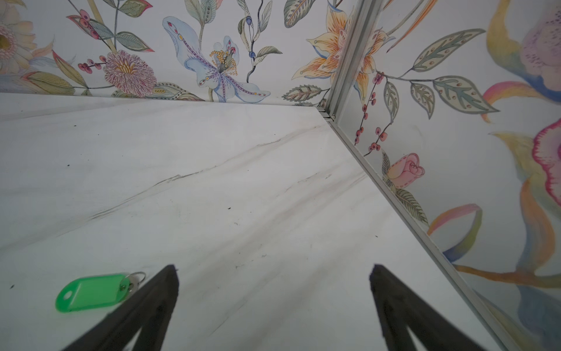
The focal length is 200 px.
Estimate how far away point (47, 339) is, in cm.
13.6
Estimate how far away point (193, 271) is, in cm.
18.0
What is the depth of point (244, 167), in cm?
29.1
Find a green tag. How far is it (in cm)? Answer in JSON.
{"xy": [88, 293], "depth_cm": 15.4}
